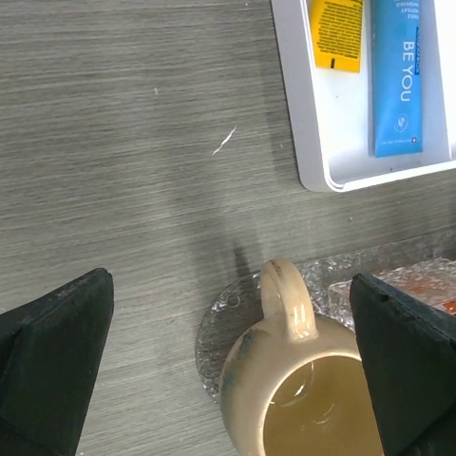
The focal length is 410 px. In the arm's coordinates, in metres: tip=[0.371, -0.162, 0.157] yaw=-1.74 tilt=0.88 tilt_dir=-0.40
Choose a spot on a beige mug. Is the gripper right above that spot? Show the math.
Beige mug: pixel (297, 412)
Going straight down, the gripper lands at: (178, 251)
Gap right in the picture ≈ 0.080 m
Gap up in the picture ≈ -0.114 m
Picture right, in the arm's axes = (cos(yaw), sin(yaw)) = (cos(-1.74), sin(-1.74)) = (-0.168, -0.986)
Picture up, in the arm's axes = (-sin(yaw), cos(yaw)) = (0.986, -0.168)
Move = gap right * picture right + gap up * picture up = 0.080 * (-0.168, -0.986) + (-0.114) * (0.986, -0.168) = (-0.126, -0.060) m
Goal = tip + move = (0.371, -0.162) + (-0.126, -0.060) = (0.245, -0.222) m
Distance to move = sqrt((-0.126)^2 + (-0.060)^2) = 0.140 m
Lined up (within 0.02 m)? 0.140 >= 0.02, so no
